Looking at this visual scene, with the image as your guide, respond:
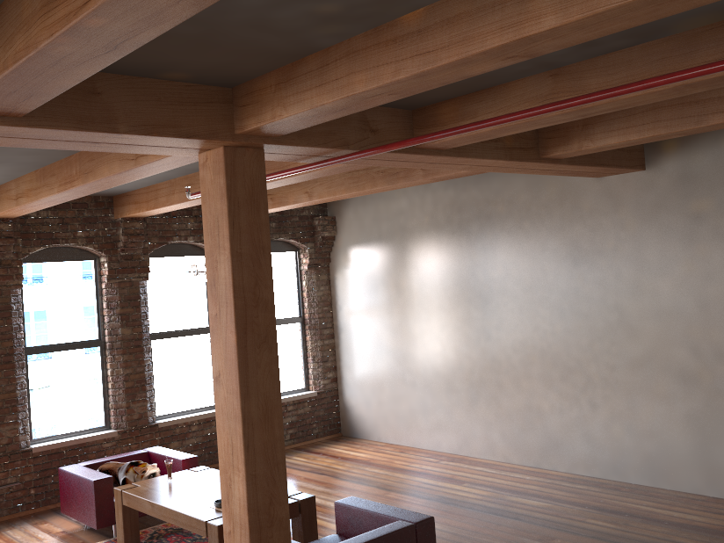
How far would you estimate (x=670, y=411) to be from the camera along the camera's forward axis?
24.6 ft

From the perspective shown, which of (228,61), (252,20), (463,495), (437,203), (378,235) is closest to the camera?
(252,20)

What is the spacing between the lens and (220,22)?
10.8 ft

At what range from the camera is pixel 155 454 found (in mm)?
8058

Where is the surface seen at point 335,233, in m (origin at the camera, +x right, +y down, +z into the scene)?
(-0.38, -0.54, 11.00)

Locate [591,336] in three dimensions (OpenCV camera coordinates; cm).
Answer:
(238, 68, 808)

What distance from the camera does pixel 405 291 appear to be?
10067 millimetres

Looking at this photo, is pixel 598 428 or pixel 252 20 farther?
pixel 598 428

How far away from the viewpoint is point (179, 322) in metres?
9.78

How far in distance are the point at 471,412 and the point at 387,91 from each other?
250 inches

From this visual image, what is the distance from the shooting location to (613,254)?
7.84 metres

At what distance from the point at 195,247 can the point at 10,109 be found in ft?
21.4

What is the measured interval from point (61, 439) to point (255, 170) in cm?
542

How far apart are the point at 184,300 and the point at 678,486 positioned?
6.00 meters

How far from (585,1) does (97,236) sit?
286 inches

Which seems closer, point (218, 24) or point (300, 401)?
point (218, 24)

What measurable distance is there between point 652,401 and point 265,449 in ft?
14.9

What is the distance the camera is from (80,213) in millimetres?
8753

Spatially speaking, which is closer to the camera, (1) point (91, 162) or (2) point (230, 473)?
(2) point (230, 473)

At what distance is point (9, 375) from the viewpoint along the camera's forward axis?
8.21 meters

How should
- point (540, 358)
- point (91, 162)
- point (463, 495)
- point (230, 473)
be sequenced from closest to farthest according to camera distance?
point (230, 473)
point (91, 162)
point (463, 495)
point (540, 358)

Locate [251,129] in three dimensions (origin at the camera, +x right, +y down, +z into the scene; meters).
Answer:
(-0.61, -0.79, 4.31)

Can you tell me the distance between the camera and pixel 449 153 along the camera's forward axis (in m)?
5.63
